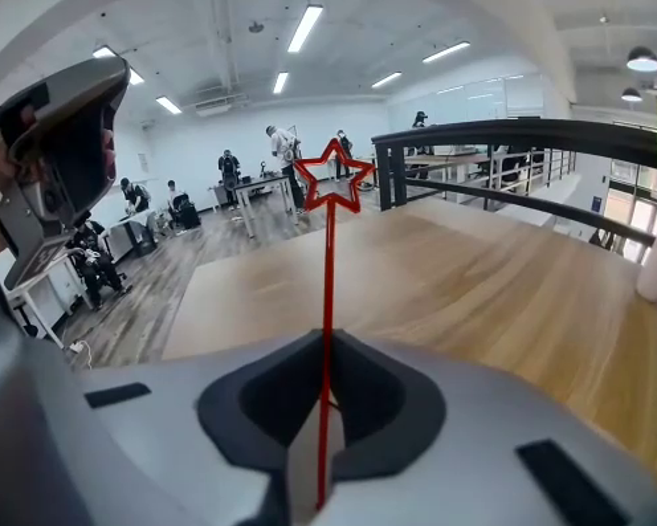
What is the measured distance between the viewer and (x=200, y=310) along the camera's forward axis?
344mm

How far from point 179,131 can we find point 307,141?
406.1cm

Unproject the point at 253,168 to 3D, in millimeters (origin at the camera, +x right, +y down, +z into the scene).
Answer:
(-2302, -2822, 5423)

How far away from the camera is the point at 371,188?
14.138 ft

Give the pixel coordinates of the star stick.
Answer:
[329,298]

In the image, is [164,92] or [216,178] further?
[216,178]

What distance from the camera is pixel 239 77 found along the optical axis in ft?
11.57

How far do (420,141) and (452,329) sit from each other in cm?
80.8

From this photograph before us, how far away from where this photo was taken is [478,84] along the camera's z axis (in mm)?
2783

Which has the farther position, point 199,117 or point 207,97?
point 199,117

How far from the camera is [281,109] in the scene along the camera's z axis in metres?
4.80

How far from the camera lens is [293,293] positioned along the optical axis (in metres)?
0.36

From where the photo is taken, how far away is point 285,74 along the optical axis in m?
3.07

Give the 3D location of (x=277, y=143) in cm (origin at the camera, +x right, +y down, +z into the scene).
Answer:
(-78.6, -179.9, 265.1)

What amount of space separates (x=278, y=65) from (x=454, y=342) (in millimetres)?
5984

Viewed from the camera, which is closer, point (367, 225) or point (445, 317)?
point (445, 317)

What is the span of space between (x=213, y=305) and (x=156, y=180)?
7.23m

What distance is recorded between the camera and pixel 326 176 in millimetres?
5705
